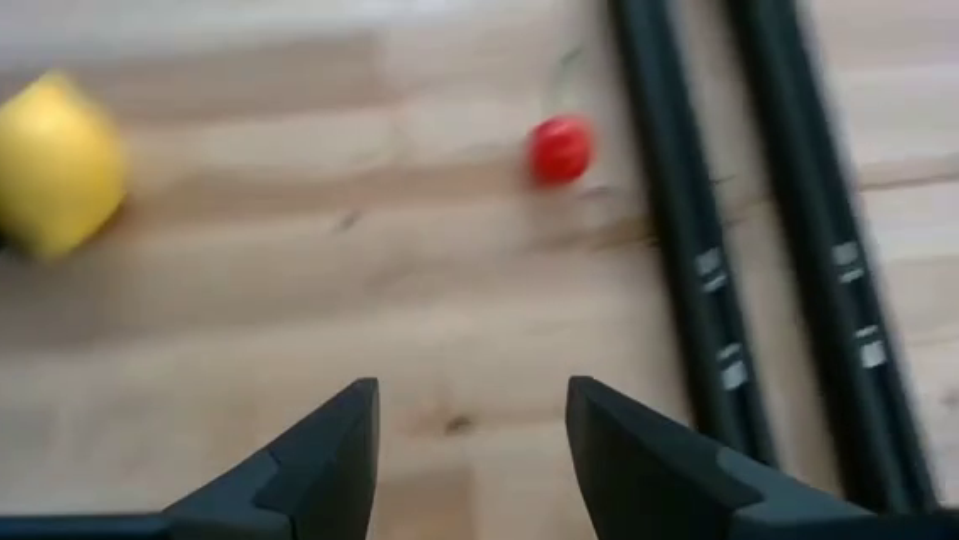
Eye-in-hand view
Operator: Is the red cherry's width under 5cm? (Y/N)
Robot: Y
